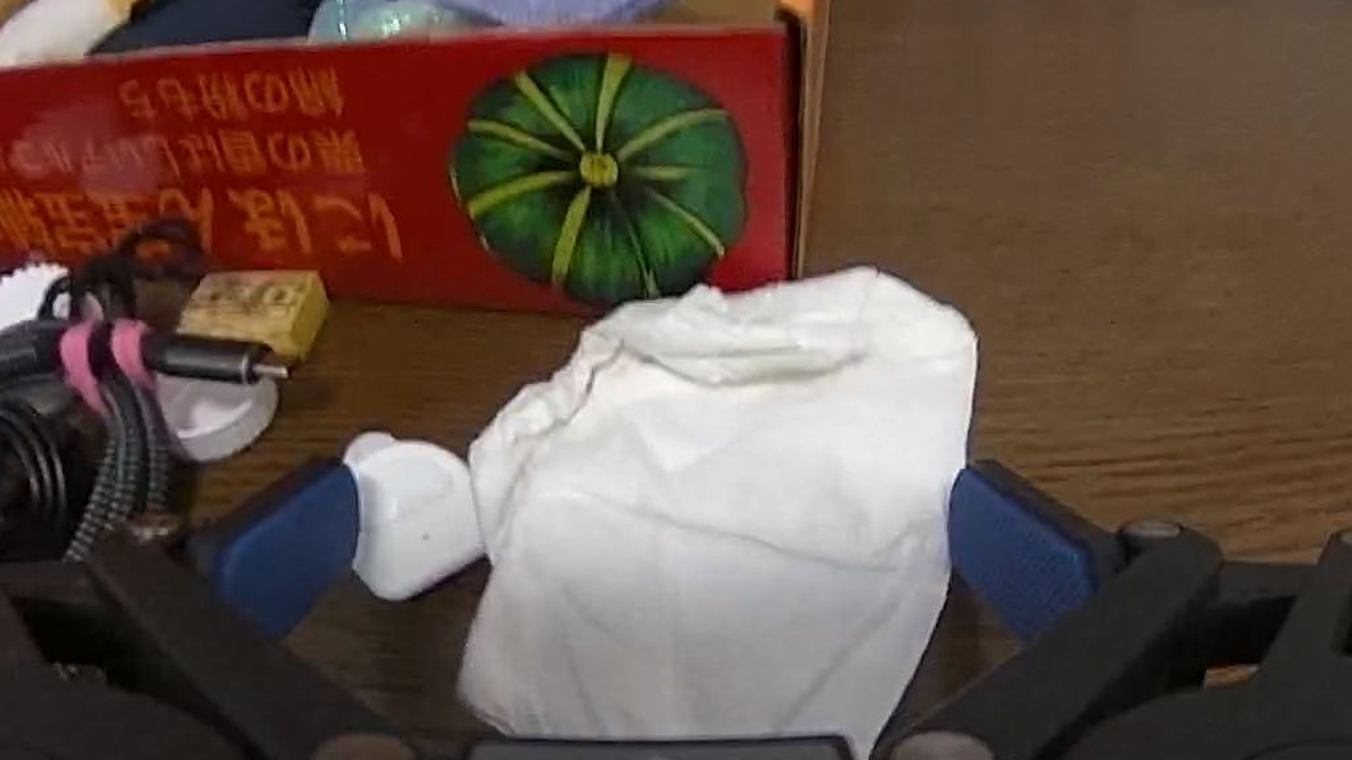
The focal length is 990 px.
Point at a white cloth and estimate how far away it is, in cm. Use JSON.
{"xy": [710, 517], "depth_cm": 12.9}
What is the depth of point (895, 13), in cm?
33.2
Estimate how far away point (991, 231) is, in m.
0.231
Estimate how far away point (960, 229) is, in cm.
23.2
